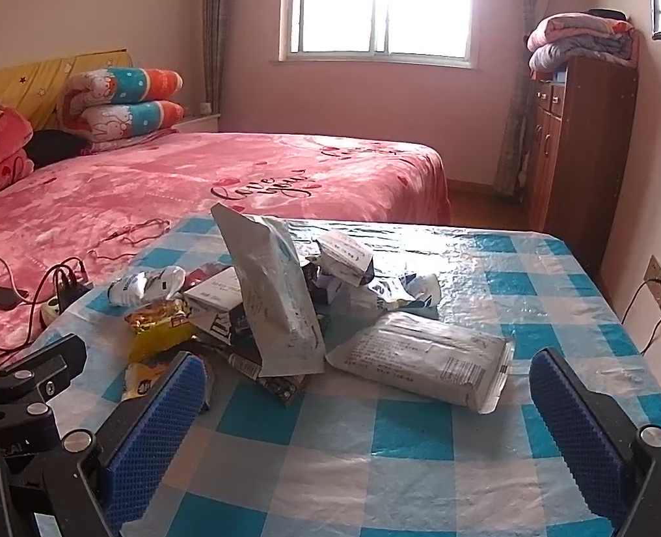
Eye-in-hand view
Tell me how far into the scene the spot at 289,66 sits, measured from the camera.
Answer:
269.3 cm.
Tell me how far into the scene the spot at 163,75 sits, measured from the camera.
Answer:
202.0 cm.
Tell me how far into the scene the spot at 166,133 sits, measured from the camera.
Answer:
214.8 cm.
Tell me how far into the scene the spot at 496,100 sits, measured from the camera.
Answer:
227.3 cm.
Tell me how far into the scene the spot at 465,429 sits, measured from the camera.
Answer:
26.5 cm.
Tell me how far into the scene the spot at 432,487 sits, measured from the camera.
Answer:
22.4 cm.
